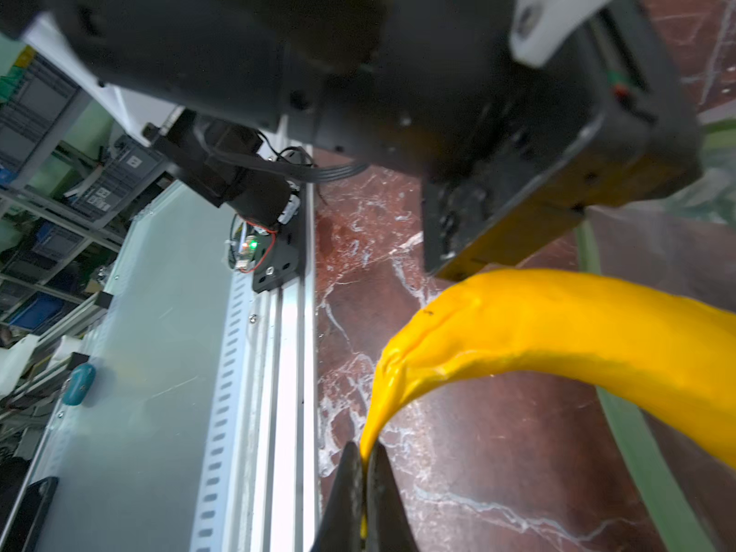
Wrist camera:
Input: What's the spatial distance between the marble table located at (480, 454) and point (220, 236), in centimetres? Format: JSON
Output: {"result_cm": 42.7}
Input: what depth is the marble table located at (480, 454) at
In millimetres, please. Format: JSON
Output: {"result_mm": 170}
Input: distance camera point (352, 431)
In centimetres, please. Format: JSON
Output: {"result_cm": 21.6}
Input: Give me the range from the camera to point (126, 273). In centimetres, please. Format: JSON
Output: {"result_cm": 62.2}
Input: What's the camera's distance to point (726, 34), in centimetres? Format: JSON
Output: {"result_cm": 19.7}
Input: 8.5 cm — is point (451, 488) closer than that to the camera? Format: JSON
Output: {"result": false}
